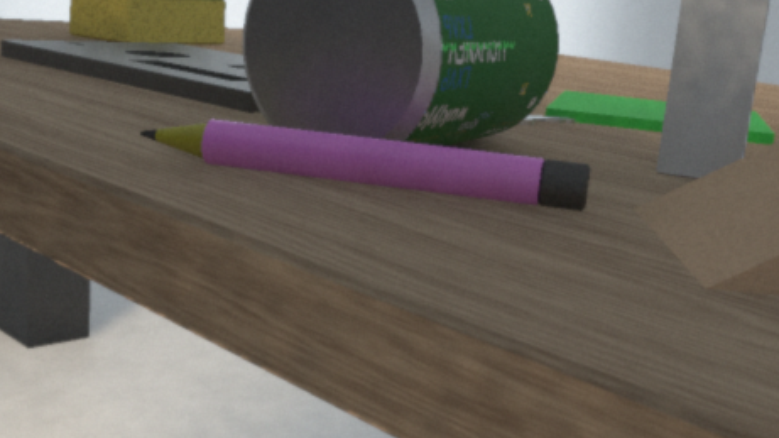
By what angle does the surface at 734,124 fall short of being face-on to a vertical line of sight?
90 deg
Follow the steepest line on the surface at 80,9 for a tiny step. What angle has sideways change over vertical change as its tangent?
0 deg
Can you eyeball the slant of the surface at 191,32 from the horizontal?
89 deg
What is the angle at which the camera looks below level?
13 deg
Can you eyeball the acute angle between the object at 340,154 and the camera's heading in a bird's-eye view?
78 deg
